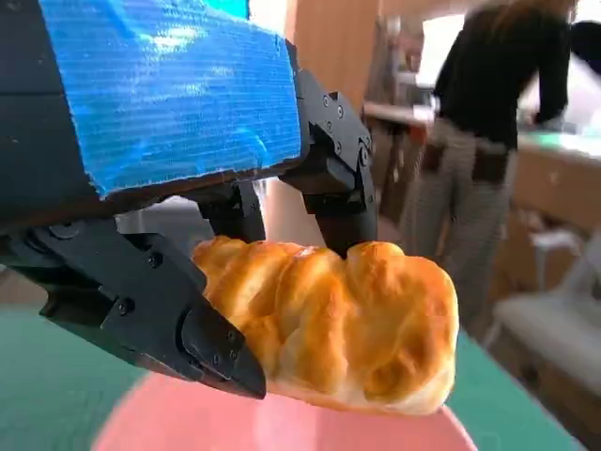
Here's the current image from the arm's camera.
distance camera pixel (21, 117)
48 millimeters

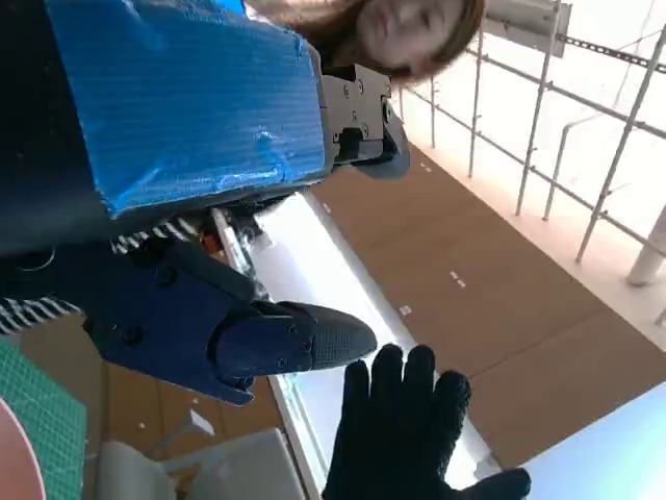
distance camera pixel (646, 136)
2305 millimeters

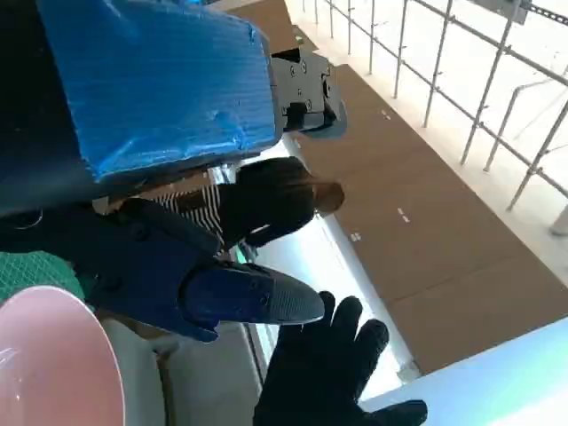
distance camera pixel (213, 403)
1415 millimeters

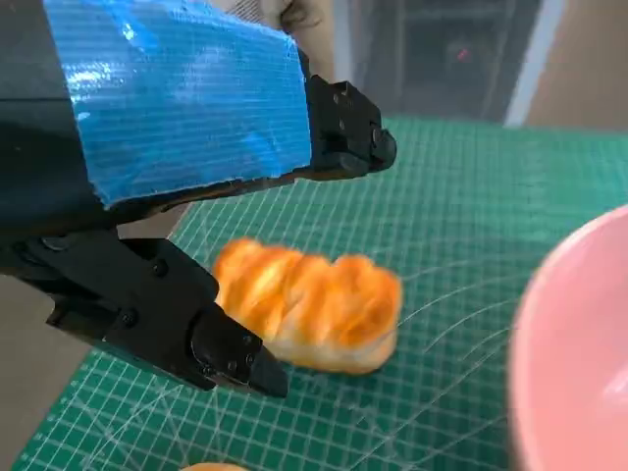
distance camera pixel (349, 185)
308 millimeters

